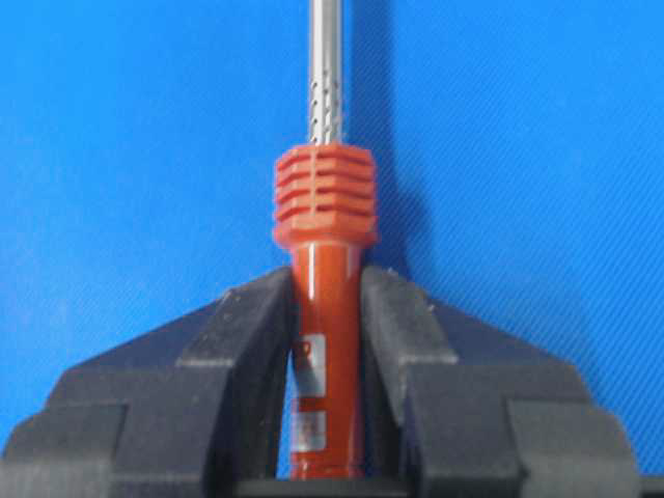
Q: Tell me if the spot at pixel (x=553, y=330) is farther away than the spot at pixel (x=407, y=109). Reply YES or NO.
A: NO
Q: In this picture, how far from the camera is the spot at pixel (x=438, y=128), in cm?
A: About 16.8 cm
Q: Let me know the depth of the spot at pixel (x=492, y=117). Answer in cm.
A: About 16.6 cm
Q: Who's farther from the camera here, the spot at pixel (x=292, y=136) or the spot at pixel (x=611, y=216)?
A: The spot at pixel (x=292, y=136)
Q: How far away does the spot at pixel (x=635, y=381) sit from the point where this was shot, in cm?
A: About 13.8 cm
